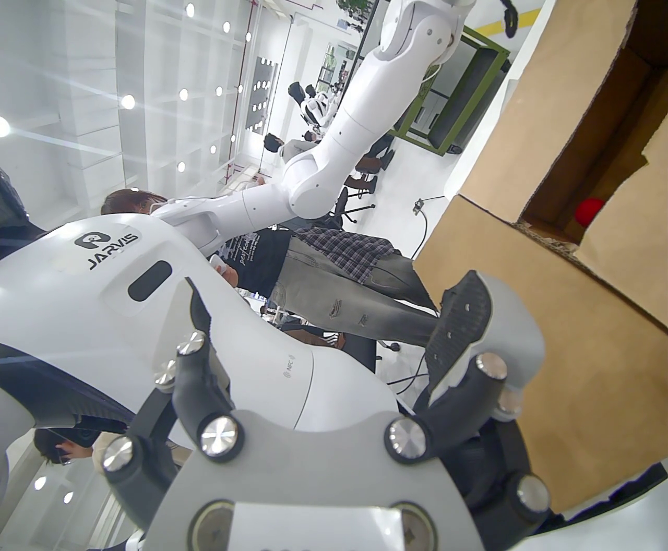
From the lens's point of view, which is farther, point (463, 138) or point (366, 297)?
point (463, 138)

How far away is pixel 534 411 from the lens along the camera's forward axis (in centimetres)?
15.8

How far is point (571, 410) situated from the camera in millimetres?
137

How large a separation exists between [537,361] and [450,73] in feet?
6.545

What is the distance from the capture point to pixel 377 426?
5.9cm

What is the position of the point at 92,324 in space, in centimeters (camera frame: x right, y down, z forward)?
(-23.2, 5.9, 24.5)

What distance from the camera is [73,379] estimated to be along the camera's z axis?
0.234 meters

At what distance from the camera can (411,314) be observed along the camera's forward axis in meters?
0.930

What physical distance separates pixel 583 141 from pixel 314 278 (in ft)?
2.399

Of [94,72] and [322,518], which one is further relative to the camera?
[94,72]

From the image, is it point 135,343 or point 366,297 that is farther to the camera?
point 366,297

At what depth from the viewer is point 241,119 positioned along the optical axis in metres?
5.161

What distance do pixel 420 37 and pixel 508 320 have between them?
0.405m

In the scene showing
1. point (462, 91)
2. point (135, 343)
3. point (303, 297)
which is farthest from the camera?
point (462, 91)

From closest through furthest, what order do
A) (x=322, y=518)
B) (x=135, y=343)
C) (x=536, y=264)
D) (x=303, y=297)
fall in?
(x=322, y=518), (x=536, y=264), (x=135, y=343), (x=303, y=297)

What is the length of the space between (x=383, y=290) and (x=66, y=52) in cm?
453.0

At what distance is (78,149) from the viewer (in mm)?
3231

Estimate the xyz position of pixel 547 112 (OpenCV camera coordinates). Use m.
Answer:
(0.208, -0.141, 0.208)

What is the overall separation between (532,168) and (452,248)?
11.4 cm

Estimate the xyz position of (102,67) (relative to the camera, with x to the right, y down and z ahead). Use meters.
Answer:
(-2.915, -2.668, 3.062)

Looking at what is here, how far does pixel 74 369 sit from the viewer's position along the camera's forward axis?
0.766 ft

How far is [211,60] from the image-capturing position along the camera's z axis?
4.458 m

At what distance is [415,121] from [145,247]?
1919mm
